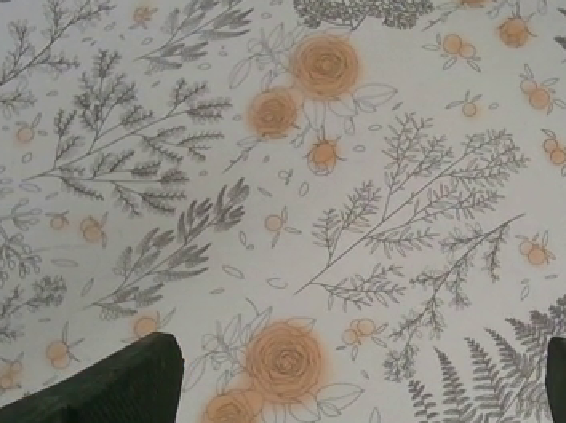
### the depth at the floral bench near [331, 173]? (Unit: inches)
14.2 inches

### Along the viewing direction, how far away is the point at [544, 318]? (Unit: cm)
33.3 centimetres

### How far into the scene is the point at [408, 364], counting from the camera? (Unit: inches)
13.1 inches

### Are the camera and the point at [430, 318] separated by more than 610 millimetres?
no

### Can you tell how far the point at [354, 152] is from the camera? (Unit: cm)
36.3 centimetres

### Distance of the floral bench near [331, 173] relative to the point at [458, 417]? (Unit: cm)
15.3 centimetres

